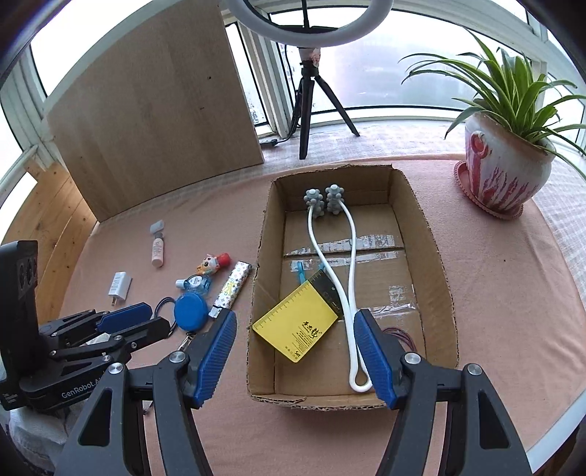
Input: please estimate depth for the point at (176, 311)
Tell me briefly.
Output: Estimated at 25.6 cm.
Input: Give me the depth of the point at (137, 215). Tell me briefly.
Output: Looks like 44.7 cm.
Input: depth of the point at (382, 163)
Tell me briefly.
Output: Estimated at 36.1 cm.
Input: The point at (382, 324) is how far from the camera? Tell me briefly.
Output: 21.1 cm from the camera.
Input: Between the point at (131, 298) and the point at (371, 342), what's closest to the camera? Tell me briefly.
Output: The point at (371, 342), by the look of it.
